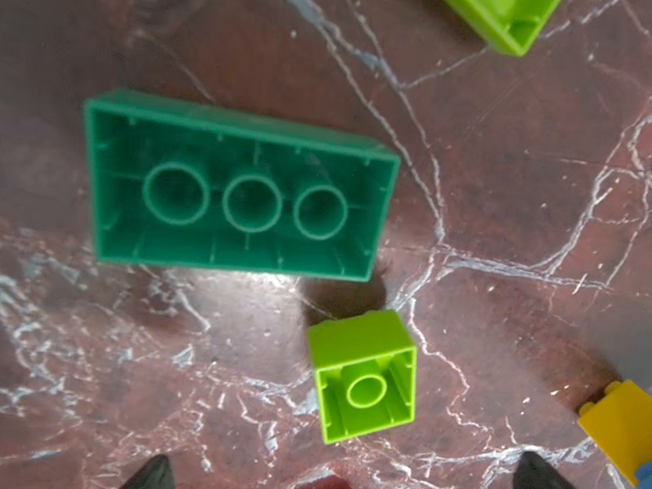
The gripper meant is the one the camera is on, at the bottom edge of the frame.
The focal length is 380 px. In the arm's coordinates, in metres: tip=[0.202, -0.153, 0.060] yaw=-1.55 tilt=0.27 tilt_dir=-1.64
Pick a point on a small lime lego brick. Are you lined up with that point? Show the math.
Small lime lego brick: pixel (361, 348)
Spot straight below the gripper: (322, 393)
Gap right in the picture ≈ 0.012 m
Gap up in the picture ≈ 0.012 m
Picture right, in the arm's axes = (cos(yaw), sin(yaw)) = (cos(-1.55), sin(-1.55)) = (0.021, -1.000)
Picture up, in the arm's axes = (-sin(yaw), cos(yaw)) = (1.000, 0.021)
Move = gap right × picture right + gap up × picture up = 0.012 × (0.021, -1.000) + 0.012 × (1.000, 0.021) = (0.012, -0.012) m
Goal = tip + move = (0.202, -0.153) + (0.012, -0.012) = (0.214, -0.165) m
Length of the move = √(0.012² + (-0.012)²) = 0.017 m
Lined up (within 0.02 m)? 0.017 < 0.02, so yes
